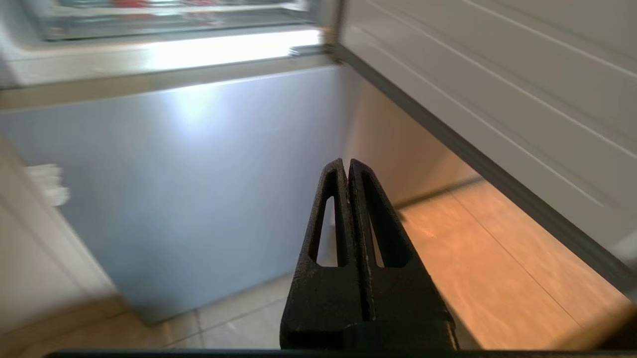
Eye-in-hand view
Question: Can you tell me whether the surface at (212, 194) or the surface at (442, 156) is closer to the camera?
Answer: the surface at (212, 194)

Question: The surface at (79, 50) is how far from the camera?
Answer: 48.7 cm

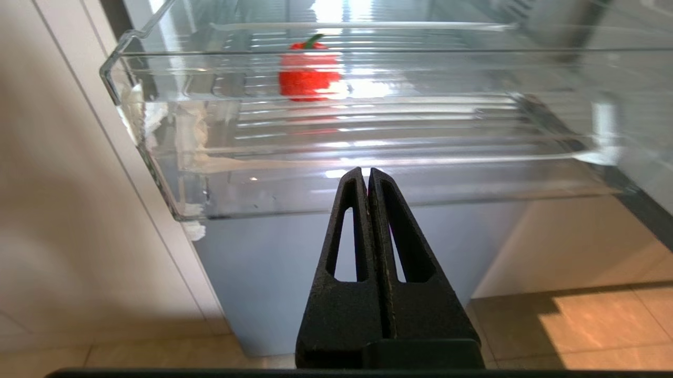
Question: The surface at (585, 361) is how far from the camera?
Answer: 99.5 cm

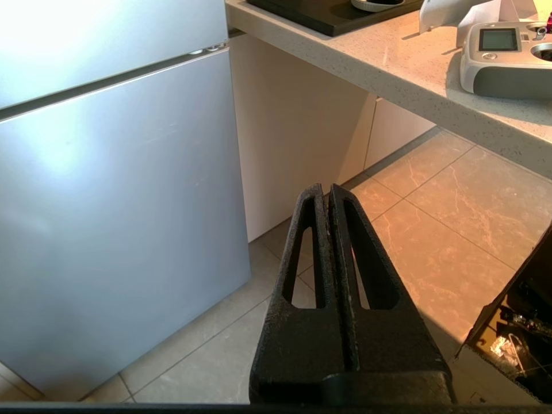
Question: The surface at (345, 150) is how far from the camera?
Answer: 132.9 cm

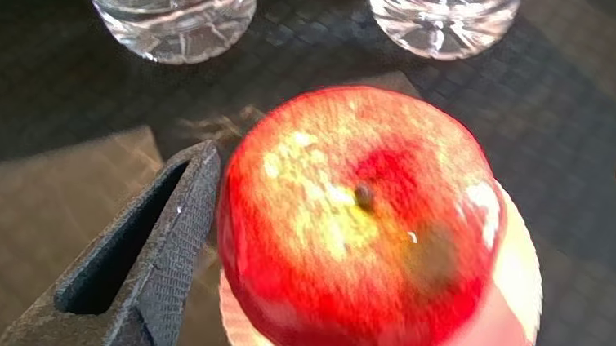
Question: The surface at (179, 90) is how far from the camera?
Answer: 23.0 cm

